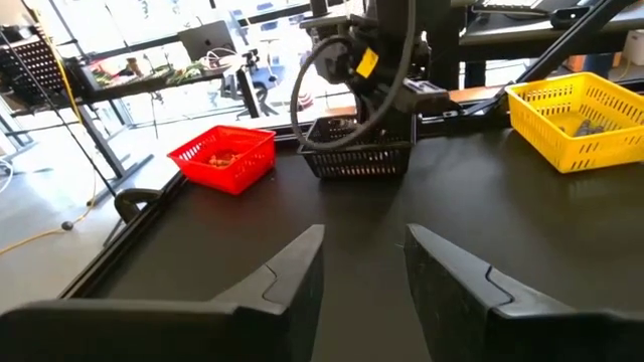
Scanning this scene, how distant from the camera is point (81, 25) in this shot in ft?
9.533

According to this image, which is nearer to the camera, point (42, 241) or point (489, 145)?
point (489, 145)

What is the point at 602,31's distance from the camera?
1.959ft

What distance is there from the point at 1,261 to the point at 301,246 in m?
2.991

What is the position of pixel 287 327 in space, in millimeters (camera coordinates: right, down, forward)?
(-7, 27, 61)

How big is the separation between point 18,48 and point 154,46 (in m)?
1.280

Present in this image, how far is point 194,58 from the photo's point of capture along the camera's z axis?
210.0cm

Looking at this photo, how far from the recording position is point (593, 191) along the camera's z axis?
1.122ft

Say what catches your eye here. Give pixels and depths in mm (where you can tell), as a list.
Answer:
- yellow bin [579,119]: 449 mm
- red bin [223,156]

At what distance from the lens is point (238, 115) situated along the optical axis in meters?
2.848

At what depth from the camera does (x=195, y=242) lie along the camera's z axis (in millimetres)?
410

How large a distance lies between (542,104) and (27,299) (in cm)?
245.9

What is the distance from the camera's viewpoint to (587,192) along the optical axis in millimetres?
343

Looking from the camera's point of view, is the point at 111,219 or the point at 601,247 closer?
the point at 601,247

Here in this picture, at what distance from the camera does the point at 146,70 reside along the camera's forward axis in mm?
2043

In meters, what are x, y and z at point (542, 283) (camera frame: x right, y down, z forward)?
(0.182, 0.083, 0.269)

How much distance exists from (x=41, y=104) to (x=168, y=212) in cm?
216.0

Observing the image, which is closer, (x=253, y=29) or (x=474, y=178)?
(x=474, y=178)
